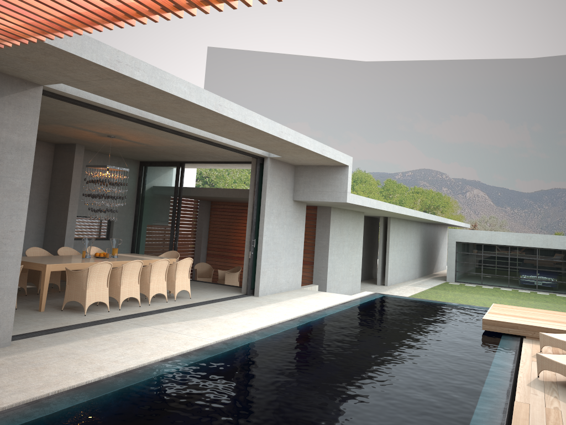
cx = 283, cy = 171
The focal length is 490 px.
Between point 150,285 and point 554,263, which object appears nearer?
point 150,285

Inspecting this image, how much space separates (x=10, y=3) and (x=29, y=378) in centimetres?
364

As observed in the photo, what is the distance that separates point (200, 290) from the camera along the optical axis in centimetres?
1153

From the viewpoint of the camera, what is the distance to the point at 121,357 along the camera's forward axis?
5.81 m

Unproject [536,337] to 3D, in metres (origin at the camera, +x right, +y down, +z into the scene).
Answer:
(4.45, 2.92, 8.57)

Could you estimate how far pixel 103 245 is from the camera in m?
13.4

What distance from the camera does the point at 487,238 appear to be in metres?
25.0

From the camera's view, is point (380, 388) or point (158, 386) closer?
point (158, 386)

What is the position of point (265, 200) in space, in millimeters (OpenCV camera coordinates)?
(-411, 688, 11542)

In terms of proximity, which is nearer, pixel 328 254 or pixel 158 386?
pixel 158 386

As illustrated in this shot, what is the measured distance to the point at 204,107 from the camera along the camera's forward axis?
6915 millimetres

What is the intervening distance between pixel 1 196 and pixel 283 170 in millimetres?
7296

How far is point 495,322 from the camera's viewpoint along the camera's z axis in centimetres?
888

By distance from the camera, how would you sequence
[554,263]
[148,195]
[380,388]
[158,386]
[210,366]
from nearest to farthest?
[158,386], [380,388], [210,366], [148,195], [554,263]

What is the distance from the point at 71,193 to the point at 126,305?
3810mm

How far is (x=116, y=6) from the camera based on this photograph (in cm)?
330

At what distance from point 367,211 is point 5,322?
12.9 metres

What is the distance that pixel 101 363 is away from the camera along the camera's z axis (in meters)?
5.55

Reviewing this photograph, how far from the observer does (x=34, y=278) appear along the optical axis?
377 inches

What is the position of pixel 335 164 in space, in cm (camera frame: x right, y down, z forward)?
(132, -17, 1218)

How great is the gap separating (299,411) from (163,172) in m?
10.5

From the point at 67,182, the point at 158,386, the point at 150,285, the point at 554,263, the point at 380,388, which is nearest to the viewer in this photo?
the point at 158,386

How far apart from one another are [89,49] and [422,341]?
21.2ft
